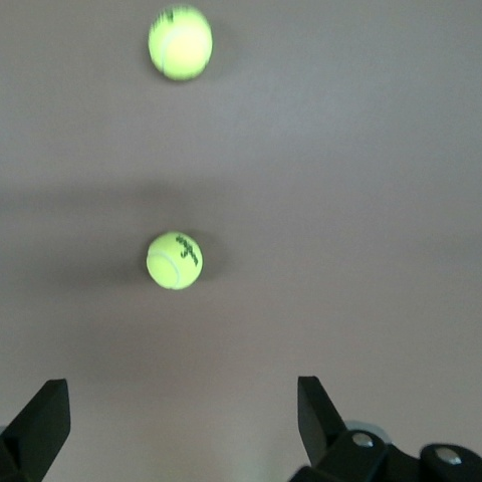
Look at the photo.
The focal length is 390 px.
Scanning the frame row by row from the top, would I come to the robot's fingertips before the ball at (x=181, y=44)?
No.
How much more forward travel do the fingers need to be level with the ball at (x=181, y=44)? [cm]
25.7cm.
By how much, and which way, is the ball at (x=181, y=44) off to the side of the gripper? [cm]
I'd say 1.5cm left.
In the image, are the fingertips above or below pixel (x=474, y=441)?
In the image, the fingertips are above pixel (x=474, y=441).
